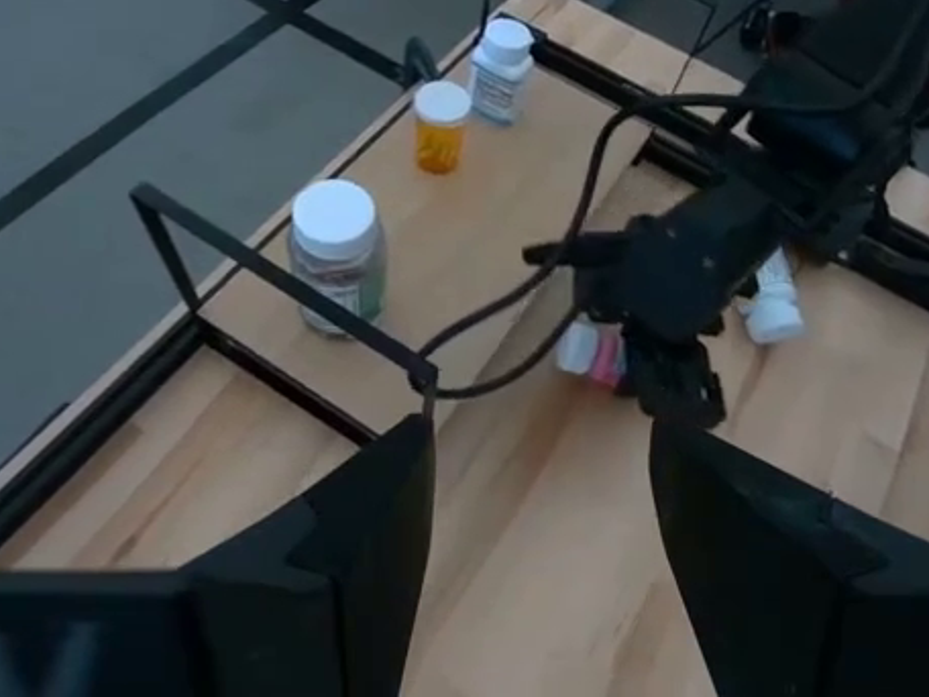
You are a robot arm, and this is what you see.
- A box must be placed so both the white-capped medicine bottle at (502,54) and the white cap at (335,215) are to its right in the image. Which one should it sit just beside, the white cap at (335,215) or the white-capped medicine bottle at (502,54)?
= the white cap
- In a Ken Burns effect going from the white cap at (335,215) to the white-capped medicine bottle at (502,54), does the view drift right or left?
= right
